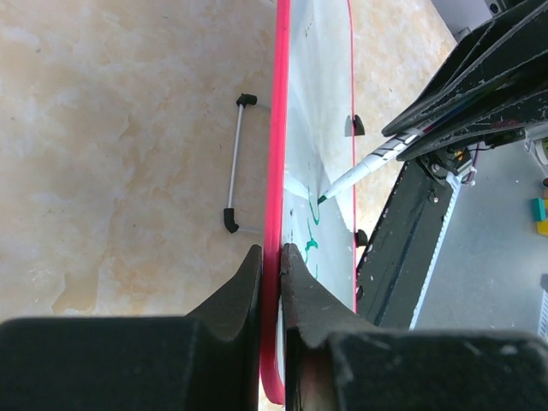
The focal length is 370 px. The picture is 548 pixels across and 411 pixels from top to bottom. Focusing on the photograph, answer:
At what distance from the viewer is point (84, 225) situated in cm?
30.0

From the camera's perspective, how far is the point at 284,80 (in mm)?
159

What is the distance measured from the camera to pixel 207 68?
1.296 ft

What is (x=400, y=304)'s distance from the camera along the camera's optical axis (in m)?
0.503

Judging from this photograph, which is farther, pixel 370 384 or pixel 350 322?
pixel 350 322

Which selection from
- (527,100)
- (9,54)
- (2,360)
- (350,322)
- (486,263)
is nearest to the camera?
(2,360)

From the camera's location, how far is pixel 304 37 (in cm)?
20.7

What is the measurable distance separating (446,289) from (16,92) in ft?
1.943

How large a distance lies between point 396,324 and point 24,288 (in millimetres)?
422

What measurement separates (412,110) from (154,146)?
235 mm

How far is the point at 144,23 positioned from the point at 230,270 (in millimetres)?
258

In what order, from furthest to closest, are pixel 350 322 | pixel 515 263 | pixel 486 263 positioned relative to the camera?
1. pixel 515 263
2. pixel 486 263
3. pixel 350 322

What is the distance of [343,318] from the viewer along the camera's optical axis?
8.2 centimetres

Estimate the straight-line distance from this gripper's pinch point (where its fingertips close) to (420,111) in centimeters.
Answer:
11.8

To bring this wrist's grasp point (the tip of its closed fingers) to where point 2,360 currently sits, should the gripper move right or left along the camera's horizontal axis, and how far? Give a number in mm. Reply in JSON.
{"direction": "left", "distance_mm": 23}

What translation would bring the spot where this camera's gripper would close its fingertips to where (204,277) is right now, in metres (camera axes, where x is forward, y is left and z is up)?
(0.203, 0.066, -0.050)

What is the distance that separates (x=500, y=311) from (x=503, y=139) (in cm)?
31.2

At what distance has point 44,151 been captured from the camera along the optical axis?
0.293 meters

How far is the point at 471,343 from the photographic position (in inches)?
1.30

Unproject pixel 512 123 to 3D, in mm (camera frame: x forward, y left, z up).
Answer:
(179, -116, 40)

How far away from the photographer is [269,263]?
13.3 cm

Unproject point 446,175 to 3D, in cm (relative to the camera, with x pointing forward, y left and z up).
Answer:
(62.2, -29.1, 5.1)

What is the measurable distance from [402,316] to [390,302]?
0.103 feet

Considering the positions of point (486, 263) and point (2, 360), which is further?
point (486, 263)

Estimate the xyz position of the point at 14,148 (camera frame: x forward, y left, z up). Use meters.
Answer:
(0.282, 0.200, 0.044)

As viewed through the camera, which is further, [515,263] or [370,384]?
[515,263]

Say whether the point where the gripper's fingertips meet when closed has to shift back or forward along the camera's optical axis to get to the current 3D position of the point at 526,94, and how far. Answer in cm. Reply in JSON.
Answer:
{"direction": "forward", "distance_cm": 2.2}
